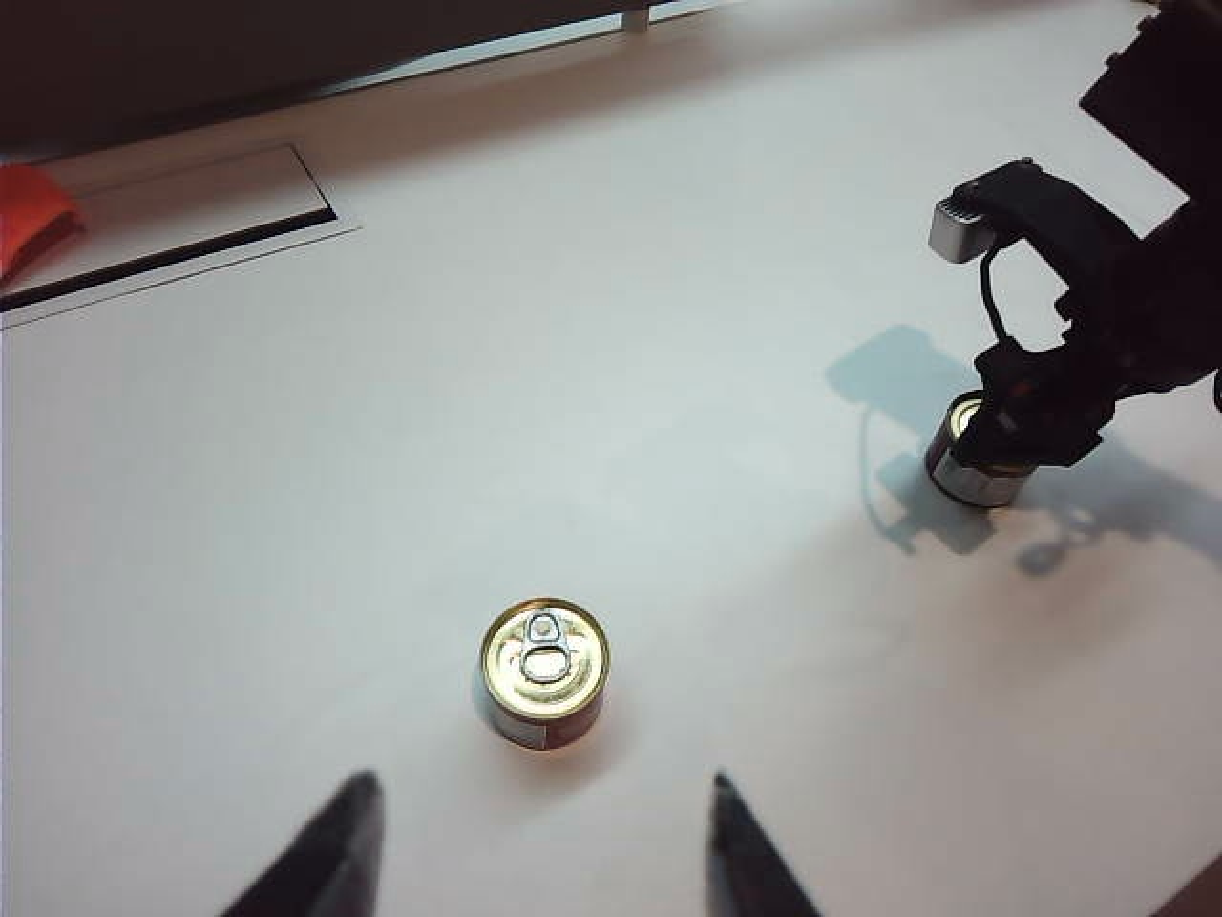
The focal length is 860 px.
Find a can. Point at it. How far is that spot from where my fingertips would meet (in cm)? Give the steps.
Where the fingertips would meet: pixel (542, 808), depth ≈ 9.5 cm
Can: pixel (545, 654), depth ≈ 36.1 cm
Forward = object depth - fingertip depth = 36.1 - 9.5 = 26.6 cm
Right of the fingertips ≈ -2.5 cm
Down from the fingertips ≈ 4.3 cm
Distance = sqrt(forward^2 + right^2 + down^2) = sqrt(26.6^2 + (-2.5)^2 + 4.3^2) = 27.1 cm
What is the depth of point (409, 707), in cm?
38.3
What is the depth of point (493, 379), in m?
0.50
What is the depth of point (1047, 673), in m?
0.42
